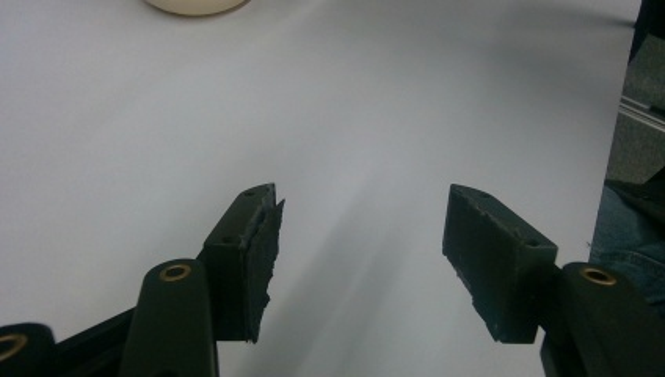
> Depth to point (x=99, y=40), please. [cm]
24.1
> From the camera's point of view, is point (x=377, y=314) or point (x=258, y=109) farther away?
point (x=258, y=109)
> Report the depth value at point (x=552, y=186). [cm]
21.2
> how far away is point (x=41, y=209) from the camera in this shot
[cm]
18.0
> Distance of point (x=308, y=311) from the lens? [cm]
16.6
